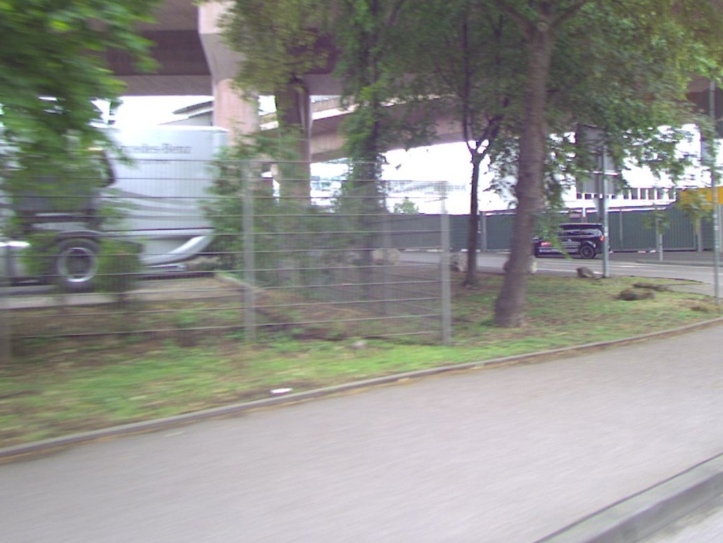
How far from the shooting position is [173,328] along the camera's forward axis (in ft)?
24.6

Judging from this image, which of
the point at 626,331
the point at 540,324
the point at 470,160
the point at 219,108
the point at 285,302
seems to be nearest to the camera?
the point at 285,302

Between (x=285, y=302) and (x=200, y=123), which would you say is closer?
(x=285, y=302)

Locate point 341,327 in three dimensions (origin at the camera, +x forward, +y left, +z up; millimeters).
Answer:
(7975, 235, -626)

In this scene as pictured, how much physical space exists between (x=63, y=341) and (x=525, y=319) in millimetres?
7259

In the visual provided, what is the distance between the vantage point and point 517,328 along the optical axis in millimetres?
9730

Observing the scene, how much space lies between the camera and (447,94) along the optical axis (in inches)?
741

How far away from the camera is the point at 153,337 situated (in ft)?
24.2

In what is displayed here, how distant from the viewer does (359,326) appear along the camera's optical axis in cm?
810

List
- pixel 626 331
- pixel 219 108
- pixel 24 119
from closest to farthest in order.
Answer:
pixel 24 119
pixel 626 331
pixel 219 108

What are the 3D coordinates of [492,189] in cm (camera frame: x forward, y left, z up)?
(1809, -355, 213)

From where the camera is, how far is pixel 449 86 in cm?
1835

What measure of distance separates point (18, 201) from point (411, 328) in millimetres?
4527

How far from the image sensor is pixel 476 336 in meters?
9.35

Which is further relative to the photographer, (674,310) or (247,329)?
(674,310)

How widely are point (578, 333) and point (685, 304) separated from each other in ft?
16.0

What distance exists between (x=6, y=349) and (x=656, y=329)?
795cm

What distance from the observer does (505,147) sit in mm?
14538

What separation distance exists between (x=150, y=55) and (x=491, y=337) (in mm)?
5336

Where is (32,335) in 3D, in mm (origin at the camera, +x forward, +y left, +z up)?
(7064, 3381, -627)

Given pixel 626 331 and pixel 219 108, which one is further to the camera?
pixel 219 108

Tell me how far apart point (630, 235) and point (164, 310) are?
3402 centimetres

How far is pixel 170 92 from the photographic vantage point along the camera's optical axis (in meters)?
45.3
